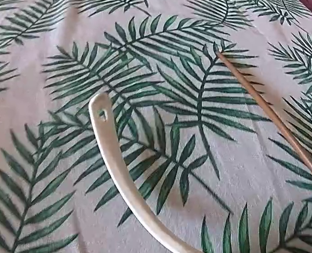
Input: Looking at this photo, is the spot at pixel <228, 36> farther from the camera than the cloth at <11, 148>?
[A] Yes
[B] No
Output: A
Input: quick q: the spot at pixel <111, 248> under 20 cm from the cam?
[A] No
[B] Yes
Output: B
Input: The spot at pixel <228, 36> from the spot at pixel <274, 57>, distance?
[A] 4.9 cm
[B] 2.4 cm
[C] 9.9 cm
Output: A
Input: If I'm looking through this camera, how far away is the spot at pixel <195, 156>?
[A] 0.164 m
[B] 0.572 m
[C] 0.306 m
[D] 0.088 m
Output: A
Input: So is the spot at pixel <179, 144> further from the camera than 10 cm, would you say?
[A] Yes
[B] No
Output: A
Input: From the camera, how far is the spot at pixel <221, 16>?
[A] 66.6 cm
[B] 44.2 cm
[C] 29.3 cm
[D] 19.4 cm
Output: C
